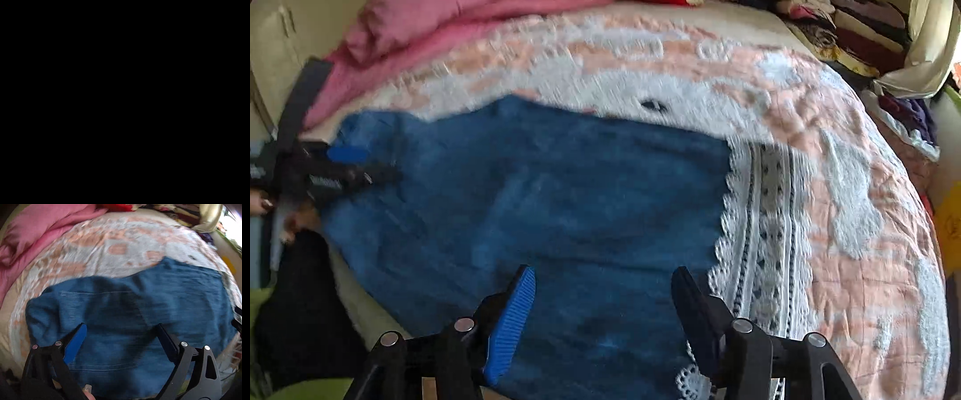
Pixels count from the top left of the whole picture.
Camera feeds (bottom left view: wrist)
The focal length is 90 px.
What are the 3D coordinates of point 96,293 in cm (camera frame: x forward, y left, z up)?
(11.8, 3.1, 0.9)

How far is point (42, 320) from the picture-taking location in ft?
0.255

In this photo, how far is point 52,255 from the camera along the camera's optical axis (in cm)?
20.0

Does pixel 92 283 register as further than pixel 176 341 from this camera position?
Yes

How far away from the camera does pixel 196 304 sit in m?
0.128

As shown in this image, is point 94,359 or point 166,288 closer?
point 94,359

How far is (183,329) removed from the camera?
0.375ft

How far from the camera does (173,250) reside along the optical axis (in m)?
0.218

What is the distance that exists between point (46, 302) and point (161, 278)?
17.0 centimetres

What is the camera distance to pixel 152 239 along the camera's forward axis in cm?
23.9

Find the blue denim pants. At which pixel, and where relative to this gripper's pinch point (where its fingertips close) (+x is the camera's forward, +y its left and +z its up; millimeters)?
[136, 309], offset (-16, -19, 23)

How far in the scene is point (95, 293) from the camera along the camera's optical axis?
11.7cm

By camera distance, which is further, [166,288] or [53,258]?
[53,258]

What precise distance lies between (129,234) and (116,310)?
0.270 meters

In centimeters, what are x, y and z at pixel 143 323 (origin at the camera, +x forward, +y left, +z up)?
(11.1, -2.8, -2.9)

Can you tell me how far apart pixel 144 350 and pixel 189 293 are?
126mm

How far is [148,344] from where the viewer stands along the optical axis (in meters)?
0.105

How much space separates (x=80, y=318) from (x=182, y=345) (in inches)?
4.38
